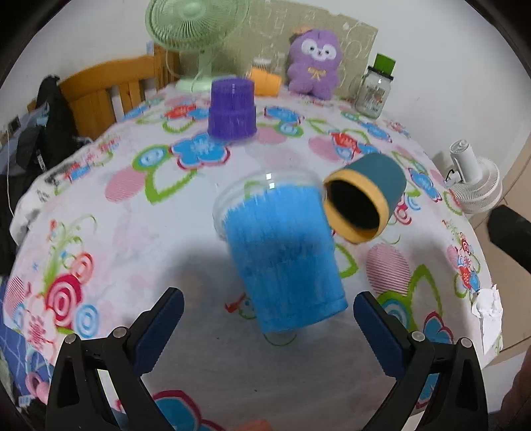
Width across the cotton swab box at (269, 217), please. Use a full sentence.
To grasp the cotton swab box at (269, 217), the gripper must open about 5.6 centimeters.
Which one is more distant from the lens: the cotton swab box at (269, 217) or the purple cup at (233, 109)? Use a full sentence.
Between the cotton swab box at (269, 217) and the purple cup at (233, 109), the more distant from the lens is the purple cup.
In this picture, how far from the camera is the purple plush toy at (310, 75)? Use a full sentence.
The purple plush toy at (310, 75) has a depth from the camera of 39.3 centimeters.
